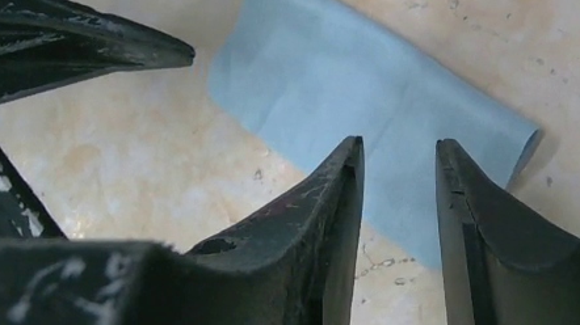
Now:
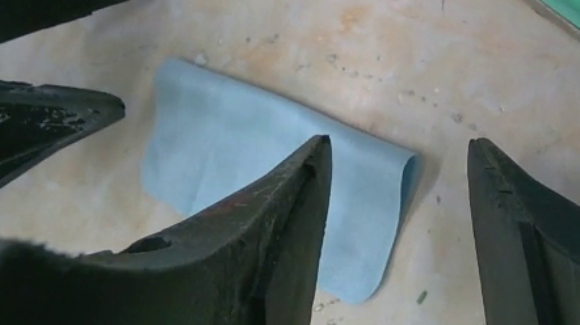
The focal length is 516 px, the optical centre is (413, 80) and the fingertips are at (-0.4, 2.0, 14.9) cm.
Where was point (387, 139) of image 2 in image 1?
[505, 104]
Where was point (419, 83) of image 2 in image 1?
[550, 53]
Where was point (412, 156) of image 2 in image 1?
[536, 130]
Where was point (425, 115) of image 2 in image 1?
[551, 90]
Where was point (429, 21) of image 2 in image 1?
out of view
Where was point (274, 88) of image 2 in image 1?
[381, 21]
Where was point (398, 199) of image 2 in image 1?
[510, 171]
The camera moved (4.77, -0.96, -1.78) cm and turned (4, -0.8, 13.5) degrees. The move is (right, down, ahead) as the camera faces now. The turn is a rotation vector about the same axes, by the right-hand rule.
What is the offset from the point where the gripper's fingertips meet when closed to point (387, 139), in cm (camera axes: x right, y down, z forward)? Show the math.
Match in image 1: (505, 104)
Lens distortion: small
With the camera's turn undone = (505, 104) rotated by (-4, 0.8, -13.5) degrees = (520, 117)
Parallax in x = 520 - 387 = 133 px
Pixels from centre = 520 - 413 = 107 px
Depth = (focal length * move right - pixels from centre * move ahead) / parallax = (516 * 4.77 - 107 * (-1.78)) / 133 = (2461.32 - (-190.46)) / 133 = 2651.78 / 133 = 19.9 cm
Right of the camera = (x - centre x) * depth / focal length = (387 - 413) * 19.9 / 516 = -1.0 cm
Down from the camera = (y - centre y) * depth / focal length = (139 - 80) * 19.9 / 516 = 2.3 cm
Offset = (right, down, depth) - fingertips = (-1.0, 2.3, 19.9) - (-0.4, 2.0, 14.9) = (-0.6, 0.3, 5.0) cm
Between the fingers? no
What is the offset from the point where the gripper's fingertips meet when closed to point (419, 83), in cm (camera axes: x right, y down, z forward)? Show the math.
Match in image 1: (550, 53)
Lens distortion: small
With the camera's turn undone = (550, 53) rotated by (-4, 0.8, -13.5) degrees = (551, 57)
Parallax in x = 551 - 419 = 132 px
Pixels from centre = 551 - 413 = 138 px
Depth = (focal length * move right - pixels from centre * move ahead) / parallax = (516 * 4.77 - 138 * (-1.78)) / 132 = (2461.32 - (-245.64)) / 132 = 2706.96 / 132 = 20.5 cm
Right of the camera = (x - centre x) * depth / focal length = (419 - 413) * 20.5 / 516 = 0.2 cm
Down from the camera = (y - centre y) * depth / focal length = (83 - 80) * 20.5 / 516 = 0.1 cm
Offset = (right, down, depth) - fingertips = (0.2, 0.1, 20.5) - (-0.4, 2.0, 14.9) = (0.6, -1.9, 5.6) cm
Between the fingers? no
